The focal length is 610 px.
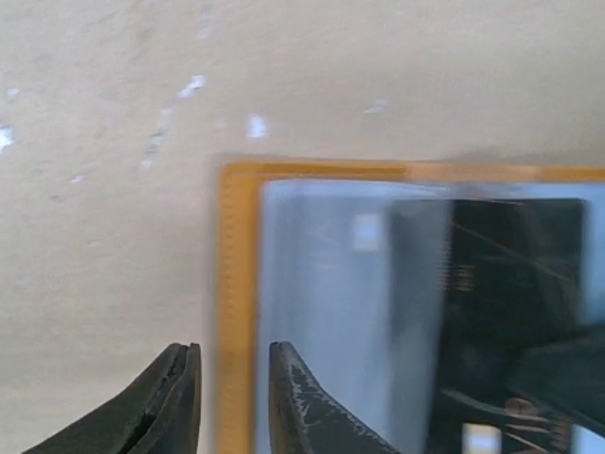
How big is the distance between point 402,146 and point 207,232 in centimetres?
6.5

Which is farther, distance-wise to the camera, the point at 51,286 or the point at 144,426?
the point at 51,286

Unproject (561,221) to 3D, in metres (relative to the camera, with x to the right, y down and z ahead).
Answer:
(0.074, -0.001, 0.180)

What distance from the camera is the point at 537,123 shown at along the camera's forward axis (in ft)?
0.656

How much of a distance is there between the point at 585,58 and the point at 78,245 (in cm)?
16.8

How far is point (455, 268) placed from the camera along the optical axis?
0.184 metres

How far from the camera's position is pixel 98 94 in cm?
16.6

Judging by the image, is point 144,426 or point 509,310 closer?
point 144,426

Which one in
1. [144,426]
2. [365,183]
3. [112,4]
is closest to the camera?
[144,426]

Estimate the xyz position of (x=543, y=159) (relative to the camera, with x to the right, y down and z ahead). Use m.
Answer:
(0.078, -0.022, 0.203)

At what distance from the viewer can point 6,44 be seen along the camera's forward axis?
159 mm

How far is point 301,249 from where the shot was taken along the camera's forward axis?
0.185 meters

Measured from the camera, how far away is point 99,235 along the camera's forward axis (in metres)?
0.172

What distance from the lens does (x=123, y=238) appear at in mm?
173

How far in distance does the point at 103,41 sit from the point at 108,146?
0.093ft

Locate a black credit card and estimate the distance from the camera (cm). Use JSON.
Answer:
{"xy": [505, 277], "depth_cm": 18.1}

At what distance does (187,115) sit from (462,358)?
10.8 cm

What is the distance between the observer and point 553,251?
18.0cm
